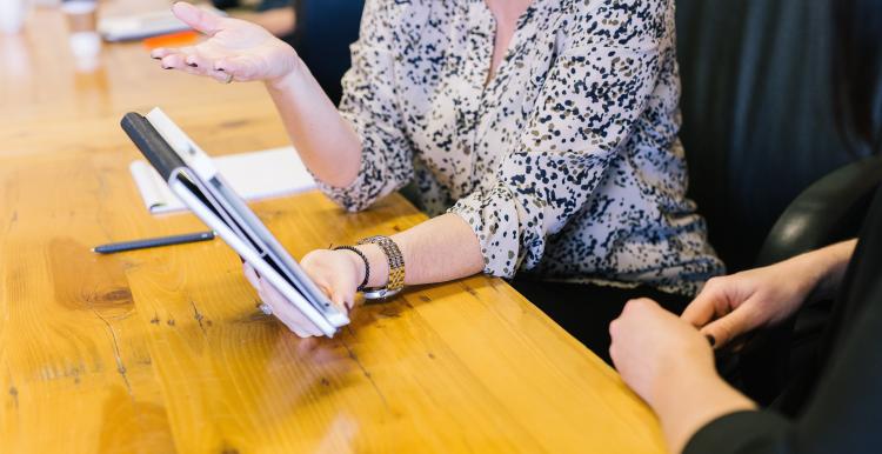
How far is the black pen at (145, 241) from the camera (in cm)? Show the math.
Opposite edges: (93, 251), (214, 234)
Physical size across the line of sight ≈ 16.8 cm
Size in the image = √((214 - 93)² + (251 - 234)²) = 122 px
Focal length ≈ 930 px
Depth = focal length × physical size / size in the image = 930 × 16.8 / 122 = 128.1 cm
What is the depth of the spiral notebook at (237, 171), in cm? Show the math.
Opposite edges: (137, 188), (307, 173)
Physical size across the line of sight ≈ 28.2 cm
Size in the image = √((307 - 137)² + (188 - 173)²) = 171 px
Depth = focal length × physical size / size in the image = 930 × 28.2 / 171 = 153.4 cm
